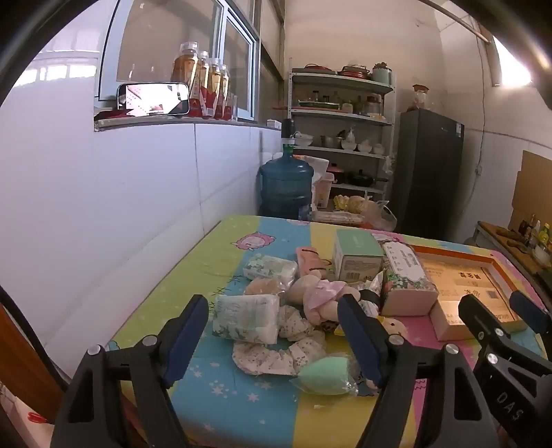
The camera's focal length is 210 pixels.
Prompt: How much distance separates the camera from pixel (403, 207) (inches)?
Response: 68.0 inches

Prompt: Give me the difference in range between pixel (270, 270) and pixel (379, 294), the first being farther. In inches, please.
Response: 3.0 inches

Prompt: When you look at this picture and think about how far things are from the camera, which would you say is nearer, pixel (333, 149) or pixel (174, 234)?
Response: pixel (174, 234)

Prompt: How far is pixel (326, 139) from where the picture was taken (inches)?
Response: 71.4 inches

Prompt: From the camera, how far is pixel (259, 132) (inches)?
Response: 36.0 inches

